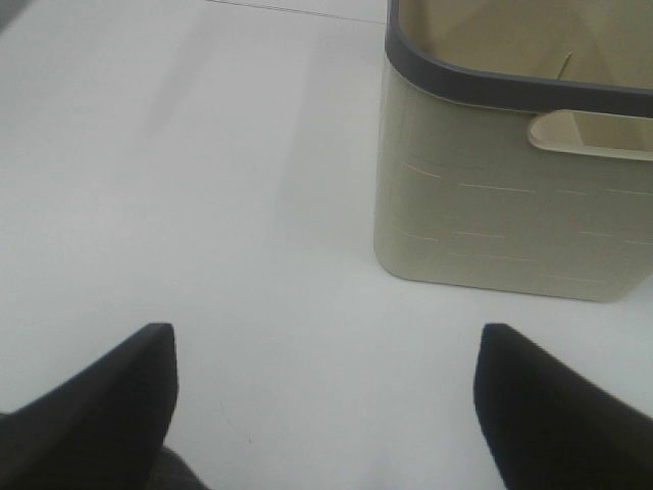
<question>Are the gripper fingertips closer than 11 centimetres to the beige basket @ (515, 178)? Answer yes or no.</question>
<answer>no</answer>
